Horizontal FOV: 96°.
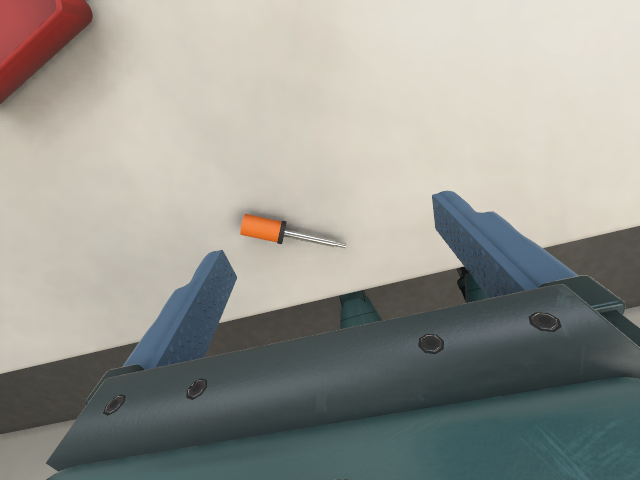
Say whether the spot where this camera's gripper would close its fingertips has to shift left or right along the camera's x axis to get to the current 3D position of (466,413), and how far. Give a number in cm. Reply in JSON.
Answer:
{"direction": "right", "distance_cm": 1.9}

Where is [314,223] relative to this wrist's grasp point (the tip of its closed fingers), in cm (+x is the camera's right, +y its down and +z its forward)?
(-0.9, -1.7, 14.9)

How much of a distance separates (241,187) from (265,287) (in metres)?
0.12

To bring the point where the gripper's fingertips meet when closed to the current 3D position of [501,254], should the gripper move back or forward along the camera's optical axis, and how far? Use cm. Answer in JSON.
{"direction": "back", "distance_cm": 6.2}

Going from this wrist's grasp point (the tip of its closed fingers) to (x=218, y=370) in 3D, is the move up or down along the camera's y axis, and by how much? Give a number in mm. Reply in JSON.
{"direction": "down", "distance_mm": 30}

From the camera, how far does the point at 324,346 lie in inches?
2.47

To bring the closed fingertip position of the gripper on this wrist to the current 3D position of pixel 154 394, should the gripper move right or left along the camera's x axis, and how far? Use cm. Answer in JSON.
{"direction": "left", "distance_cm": 4.1}

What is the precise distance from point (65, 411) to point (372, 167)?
231.1 centimetres

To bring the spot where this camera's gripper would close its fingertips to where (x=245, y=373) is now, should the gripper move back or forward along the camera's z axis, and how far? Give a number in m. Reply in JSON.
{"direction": "back", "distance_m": 0.090}

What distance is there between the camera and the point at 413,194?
28.8cm

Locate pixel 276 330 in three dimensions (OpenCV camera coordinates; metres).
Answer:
(-0.207, 0.431, 1.369)

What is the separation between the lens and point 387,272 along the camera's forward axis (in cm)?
33.3

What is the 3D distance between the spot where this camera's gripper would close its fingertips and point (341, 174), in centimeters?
14.0

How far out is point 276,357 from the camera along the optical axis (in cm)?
6.4

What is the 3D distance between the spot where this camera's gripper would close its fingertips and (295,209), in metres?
0.15

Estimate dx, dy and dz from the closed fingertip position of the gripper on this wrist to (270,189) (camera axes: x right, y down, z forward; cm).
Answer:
(-5.2, -4.9, 13.1)

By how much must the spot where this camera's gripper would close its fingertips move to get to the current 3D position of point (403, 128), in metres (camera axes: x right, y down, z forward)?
(0.071, -0.099, 0.105)

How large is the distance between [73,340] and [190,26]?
406 mm

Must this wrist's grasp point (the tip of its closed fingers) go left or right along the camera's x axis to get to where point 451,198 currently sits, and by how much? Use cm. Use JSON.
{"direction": "right", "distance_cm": 5.6}

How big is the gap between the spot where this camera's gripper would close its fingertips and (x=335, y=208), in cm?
14.5
